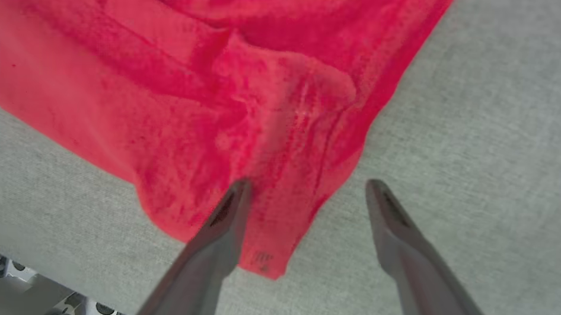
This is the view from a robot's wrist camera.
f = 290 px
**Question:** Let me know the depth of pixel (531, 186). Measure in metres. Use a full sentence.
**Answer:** Looking through the camera, pixel (531, 186) is about 0.112 m away.

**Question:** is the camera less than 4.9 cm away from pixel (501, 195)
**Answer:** No.

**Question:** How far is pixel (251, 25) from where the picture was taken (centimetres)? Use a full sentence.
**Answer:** The z-distance from the camera to pixel (251, 25) is 10.9 cm.

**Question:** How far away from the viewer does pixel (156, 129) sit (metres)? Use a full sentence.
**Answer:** In this image, the depth of pixel (156, 129) is roughly 0.121 m.

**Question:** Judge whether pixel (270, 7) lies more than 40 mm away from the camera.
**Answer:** Yes.

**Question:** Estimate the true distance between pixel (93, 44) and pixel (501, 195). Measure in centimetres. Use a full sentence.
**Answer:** The Euclidean distance from pixel (93, 44) to pixel (501, 195) measures 17.6 cm.

